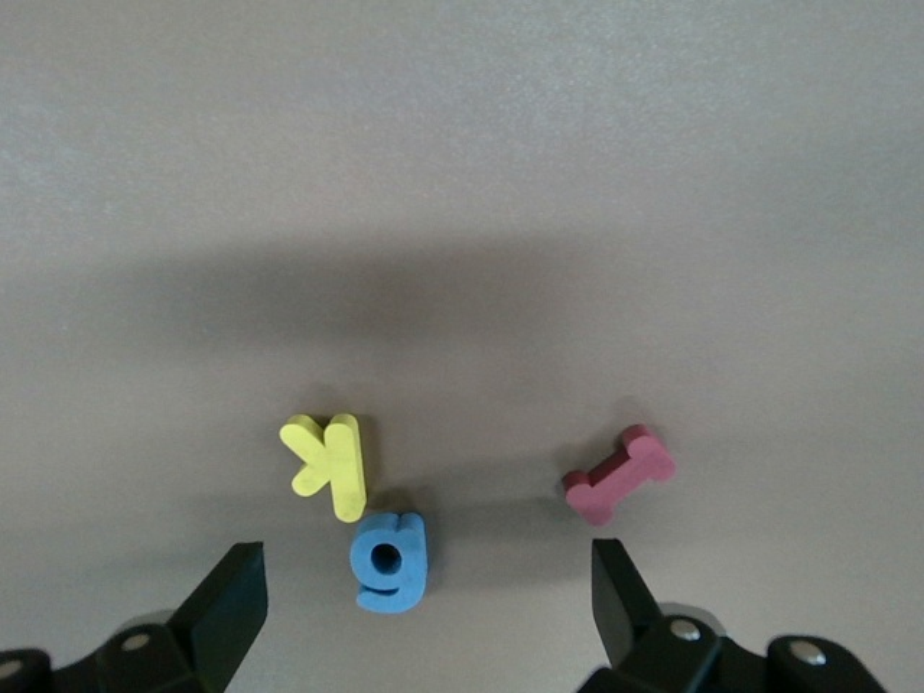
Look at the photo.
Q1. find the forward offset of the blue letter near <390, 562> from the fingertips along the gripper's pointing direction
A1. About 15 millimetres.

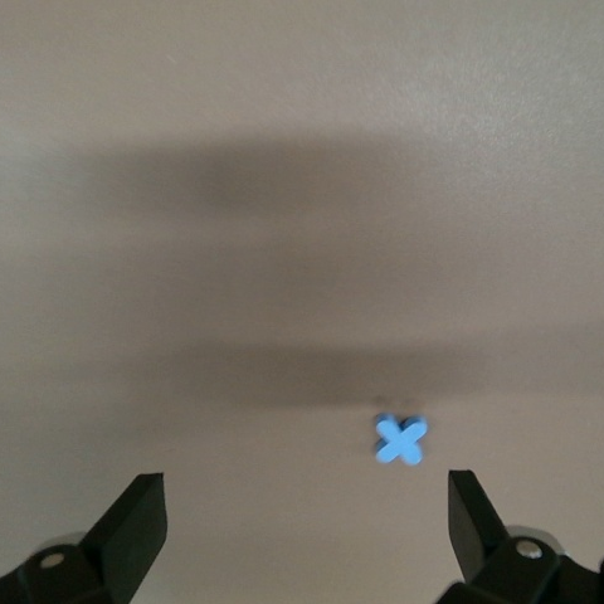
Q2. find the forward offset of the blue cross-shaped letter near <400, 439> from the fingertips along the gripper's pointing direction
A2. About 76 millimetres.

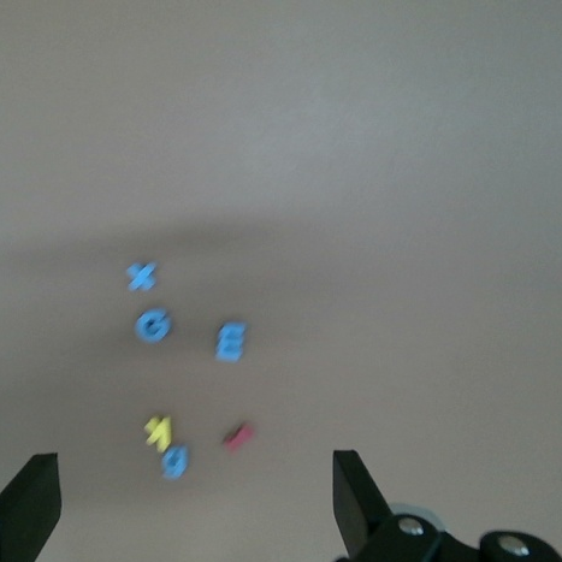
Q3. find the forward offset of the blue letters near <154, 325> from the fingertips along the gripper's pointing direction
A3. About 326 millimetres.

